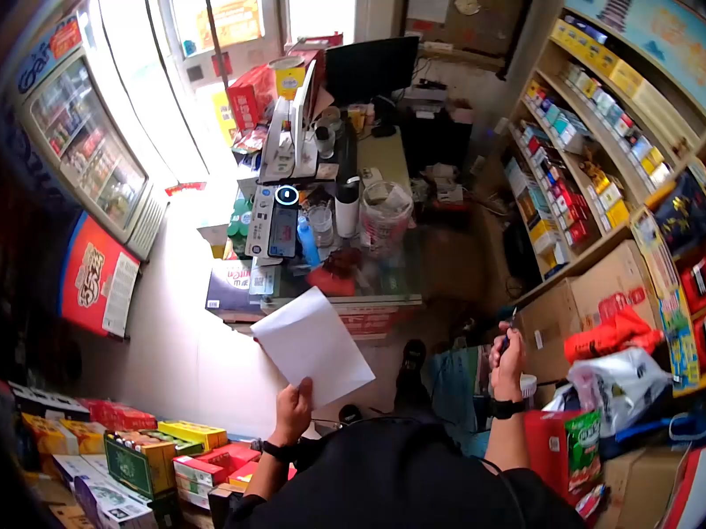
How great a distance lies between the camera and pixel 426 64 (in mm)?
1140

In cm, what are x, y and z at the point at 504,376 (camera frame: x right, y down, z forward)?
(29.0, 22.2, 43.6)

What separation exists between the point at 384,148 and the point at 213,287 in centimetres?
94.4

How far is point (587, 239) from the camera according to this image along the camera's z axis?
694 mm

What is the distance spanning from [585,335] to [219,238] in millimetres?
1693

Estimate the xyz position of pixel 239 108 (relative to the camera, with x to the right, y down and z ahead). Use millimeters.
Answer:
(-598, -794, 1139)

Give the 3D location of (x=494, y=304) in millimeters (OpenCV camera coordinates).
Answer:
(770, 219, 1331)

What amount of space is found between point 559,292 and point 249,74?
1.65 meters

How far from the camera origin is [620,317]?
1.327 feet

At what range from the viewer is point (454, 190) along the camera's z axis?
1698mm

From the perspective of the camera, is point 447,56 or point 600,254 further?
point 447,56

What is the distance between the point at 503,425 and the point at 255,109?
5.004 feet

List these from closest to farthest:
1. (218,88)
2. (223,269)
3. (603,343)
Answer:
(603,343) < (223,269) < (218,88)

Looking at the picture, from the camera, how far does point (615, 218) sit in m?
0.53

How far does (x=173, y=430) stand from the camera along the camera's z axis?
3.028ft

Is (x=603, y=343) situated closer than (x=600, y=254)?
Yes

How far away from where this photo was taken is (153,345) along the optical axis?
1702 millimetres

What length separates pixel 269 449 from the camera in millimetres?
404

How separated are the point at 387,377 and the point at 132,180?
8.235ft

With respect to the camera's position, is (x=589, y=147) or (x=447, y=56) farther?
(x=447, y=56)

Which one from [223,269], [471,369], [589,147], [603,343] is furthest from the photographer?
[223,269]

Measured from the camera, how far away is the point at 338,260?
0.80 metres

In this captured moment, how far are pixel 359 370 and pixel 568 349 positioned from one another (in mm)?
608
